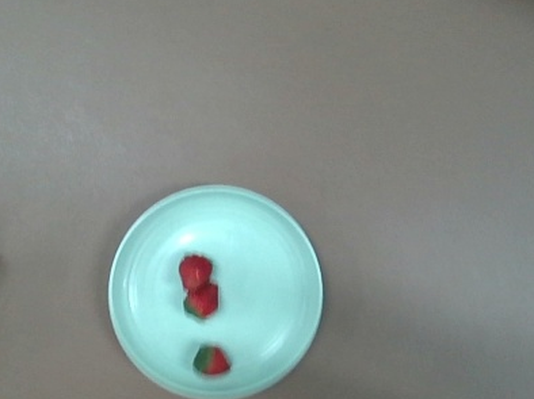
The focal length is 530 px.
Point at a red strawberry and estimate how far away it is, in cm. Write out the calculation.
Location: (212, 361)
Endpoints: (196, 356), (229, 365)
Apparent size = sqrt((229 - 196)**2 + (365 - 356)**2) = 34 px
Physical size ~ 3.2 cm
Distance from the camera = focal length * physical size / apparent size = 530 * 3.2 / 34 = 49.9 cm
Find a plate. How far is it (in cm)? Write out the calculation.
Location: (258, 246)
Endpoints: (109, 292), (321, 292)
Apparent size = 321 - 109 = 212 px
Physical size ~ 19.7 cm
Distance from the camera = focal length * physical size / apparent size = 530 * 19.7 / 212 = 49.2 cm
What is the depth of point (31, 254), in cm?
50.6
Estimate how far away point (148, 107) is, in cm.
49.4
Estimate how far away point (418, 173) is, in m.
0.50
